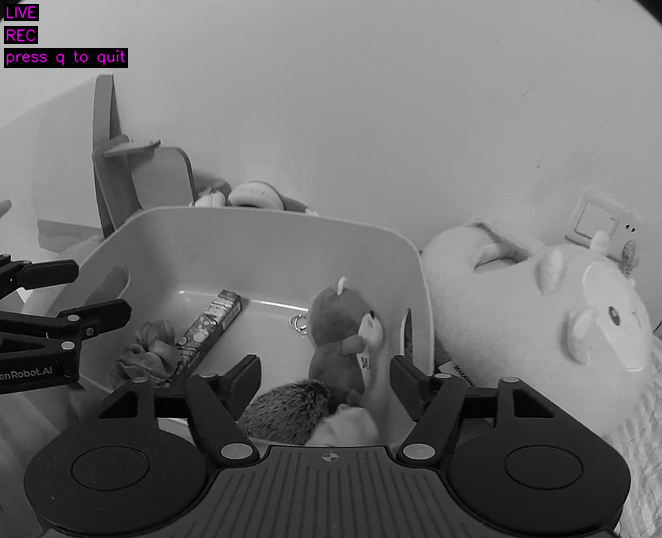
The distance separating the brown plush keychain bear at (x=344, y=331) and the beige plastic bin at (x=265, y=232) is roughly 0.12 metres.
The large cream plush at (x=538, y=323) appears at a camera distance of 0.19 metres.
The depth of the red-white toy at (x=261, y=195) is 0.42 metres.
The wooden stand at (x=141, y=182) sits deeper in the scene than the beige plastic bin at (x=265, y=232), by 0.15 metres.
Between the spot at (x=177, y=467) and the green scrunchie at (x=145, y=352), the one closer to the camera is the spot at (x=177, y=467).
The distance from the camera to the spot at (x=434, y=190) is 0.39 metres.
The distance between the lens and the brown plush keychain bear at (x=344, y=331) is 0.26 metres.
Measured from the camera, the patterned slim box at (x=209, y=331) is 0.30 metres away.
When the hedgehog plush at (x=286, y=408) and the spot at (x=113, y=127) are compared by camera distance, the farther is the spot at (x=113, y=127).
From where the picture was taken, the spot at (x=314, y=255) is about 0.30 metres away.
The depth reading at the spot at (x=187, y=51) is 0.33 metres.
